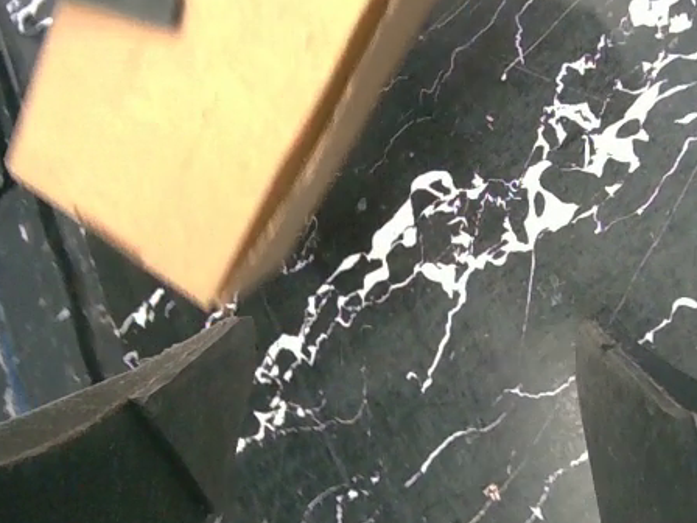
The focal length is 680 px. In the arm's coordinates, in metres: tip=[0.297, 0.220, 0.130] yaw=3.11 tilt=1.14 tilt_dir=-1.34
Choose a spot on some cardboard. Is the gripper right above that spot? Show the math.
Cardboard: pixel (185, 134)
Going straight down, the gripper lands at: (572, 356)
Gap right in the picture ≈ -0.099 m
Gap up in the picture ≈ 0.072 m
Picture right, in the arm's axes = (cos(yaw), sin(yaw)) = (cos(3.11), sin(3.11)) = (-1.000, 0.032)
Picture up, in the arm's axes = (-sin(yaw), cos(yaw)) = (-0.032, -1.000)
Move = gap right · picture right + gap up · picture up = -0.099 · (-1.000, 0.032) + 0.072 · (-0.032, -1.000) = (0.097, -0.075) m
New position = tip + move = (0.297, 0.220) + (0.097, -0.075) = (0.394, 0.145) m
Distance to move = √(0.097² + (-0.075)²) = 0.123 m
Lined up (within 0.02 m)? 0.123 ≥ 0.02, so no
